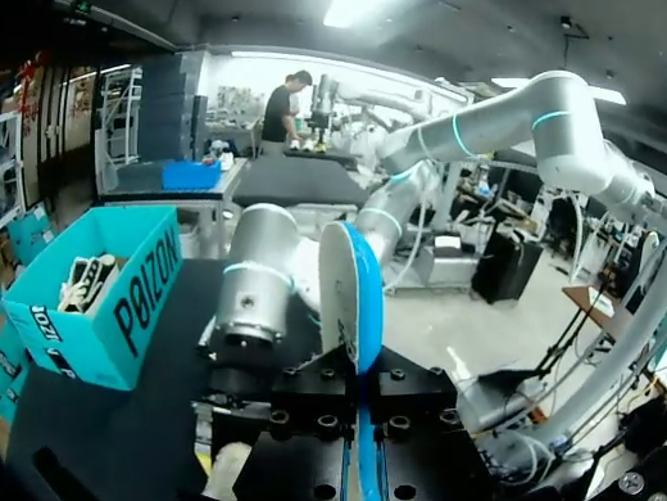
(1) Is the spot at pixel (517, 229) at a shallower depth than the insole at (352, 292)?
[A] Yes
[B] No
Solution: B
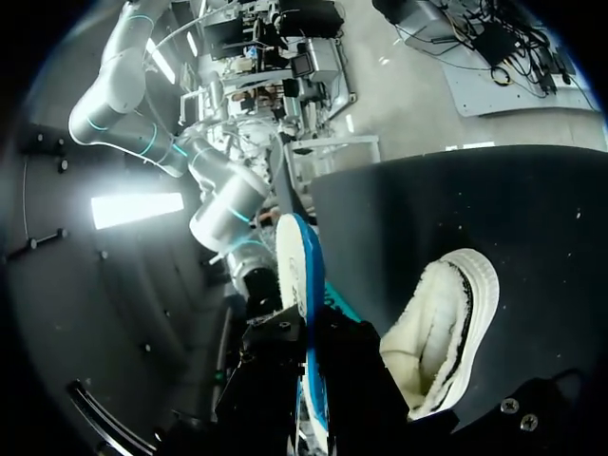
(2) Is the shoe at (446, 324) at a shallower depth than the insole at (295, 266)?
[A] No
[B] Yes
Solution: A
